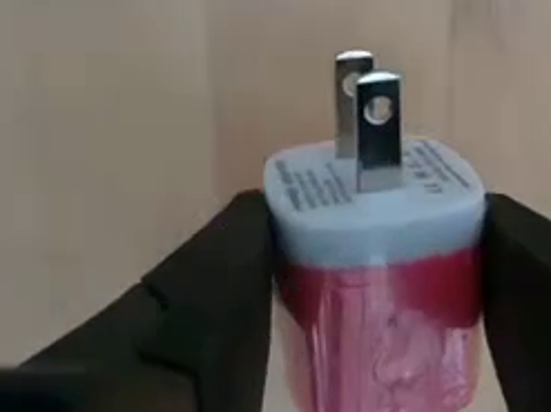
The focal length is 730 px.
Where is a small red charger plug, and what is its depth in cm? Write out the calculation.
Position in the image: (375, 199)
Edges: (282, 250), (479, 228)
Size in pixels = sqrt((479 - 282)^2 + (250 - 228)^2) = 198 px
True size ≈ 2.6 cm
Distance from the camera = focal length * true size / size in pixels = 730 * 2.6 / 198 = 9.6 cm
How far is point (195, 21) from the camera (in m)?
0.13
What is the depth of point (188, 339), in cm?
6.4
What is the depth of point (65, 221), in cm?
12.8
